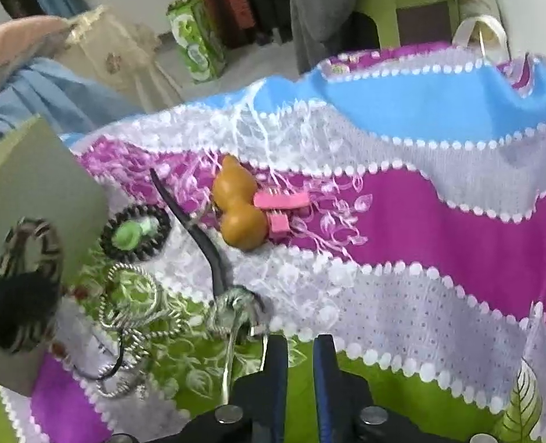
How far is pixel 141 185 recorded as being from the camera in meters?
0.29

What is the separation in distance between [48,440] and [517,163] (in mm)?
346

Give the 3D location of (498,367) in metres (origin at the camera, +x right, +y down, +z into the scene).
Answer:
(0.102, 0.065, 0.128)

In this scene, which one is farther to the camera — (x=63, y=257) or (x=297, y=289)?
(x=63, y=257)

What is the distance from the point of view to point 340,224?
213 millimetres

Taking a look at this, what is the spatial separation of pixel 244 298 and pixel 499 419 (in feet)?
0.46

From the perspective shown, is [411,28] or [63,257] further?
[411,28]

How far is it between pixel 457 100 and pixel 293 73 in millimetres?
1151

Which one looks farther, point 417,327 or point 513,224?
point 513,224

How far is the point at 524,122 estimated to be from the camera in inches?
6.88

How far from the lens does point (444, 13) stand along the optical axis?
1.883 ft

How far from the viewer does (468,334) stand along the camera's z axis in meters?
0.14

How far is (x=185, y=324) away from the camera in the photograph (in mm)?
192

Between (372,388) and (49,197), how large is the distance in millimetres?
243

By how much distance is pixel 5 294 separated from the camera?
0.353 ft

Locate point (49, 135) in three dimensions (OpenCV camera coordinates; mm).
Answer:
(-167, -67, 224)

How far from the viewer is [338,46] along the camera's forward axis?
0.66 m
